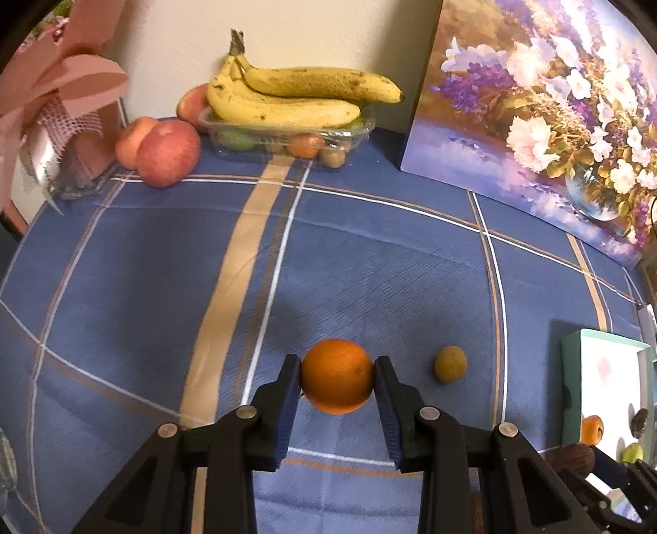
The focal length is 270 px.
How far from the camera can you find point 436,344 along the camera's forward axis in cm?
18.4

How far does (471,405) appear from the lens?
6.31 inches

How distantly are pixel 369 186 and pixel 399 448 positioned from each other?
0.246m

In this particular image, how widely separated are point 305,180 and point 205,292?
14.8 cm

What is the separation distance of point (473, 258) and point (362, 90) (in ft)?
0.661

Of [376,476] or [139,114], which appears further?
[139,114]

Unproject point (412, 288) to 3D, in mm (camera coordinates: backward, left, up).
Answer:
(-206, -68, -16)

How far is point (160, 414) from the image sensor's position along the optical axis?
136 millimetres

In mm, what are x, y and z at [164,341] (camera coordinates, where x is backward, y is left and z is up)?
(-164, 122, -52)

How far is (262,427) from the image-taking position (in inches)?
2.60

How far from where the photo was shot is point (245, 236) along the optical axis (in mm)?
218

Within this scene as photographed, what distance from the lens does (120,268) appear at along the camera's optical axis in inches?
7.54

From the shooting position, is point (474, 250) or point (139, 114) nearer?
point (474, 250)

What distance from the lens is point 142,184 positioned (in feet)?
0.822

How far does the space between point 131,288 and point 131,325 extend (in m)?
0.035

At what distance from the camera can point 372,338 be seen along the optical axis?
0.182 m

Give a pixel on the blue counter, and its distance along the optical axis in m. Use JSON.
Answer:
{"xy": [373, 254], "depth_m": 0.219}

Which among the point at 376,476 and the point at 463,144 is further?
the point at 463,144
